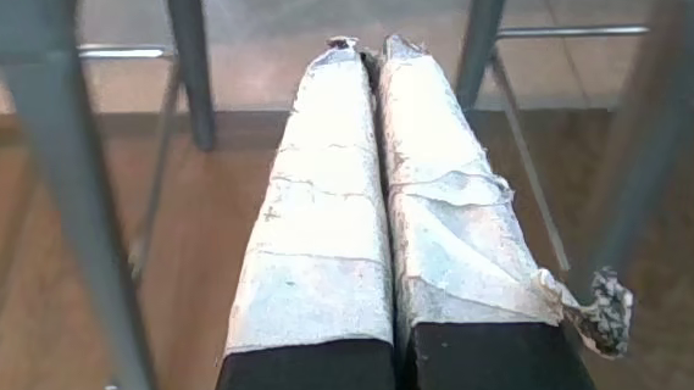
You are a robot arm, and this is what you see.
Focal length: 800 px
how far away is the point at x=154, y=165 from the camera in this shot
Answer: Relative to the camera, the point at x=154, y=165 sits at a depth of 102.3 cm.
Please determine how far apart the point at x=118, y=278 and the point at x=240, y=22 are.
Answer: The Euclidean distance from the point at x=118, y=278 to the point at x=240, y=22 measures 76.4 cm.
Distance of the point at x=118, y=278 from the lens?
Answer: Seen from the camera, the point at x=118, y=278 lies at a depth of 57.6 cm.
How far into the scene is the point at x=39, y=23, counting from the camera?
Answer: As far as I can tell, the point at x=39, y=23 is 39.0 cm from the camera.
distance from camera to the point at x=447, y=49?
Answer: The distance from the camera to the point at x=447, y=49 is 125.0 cm.
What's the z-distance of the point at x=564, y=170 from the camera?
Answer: The point at x=564, y=170 appears at a camera distance of 109.4 cm.
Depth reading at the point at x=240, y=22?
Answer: The point at x=240, y=22 is at a depth of 126.0 cm.
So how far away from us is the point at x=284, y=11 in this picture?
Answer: In this image, the depth of the point at x=284, y=11 is roughly 128.4 cm.
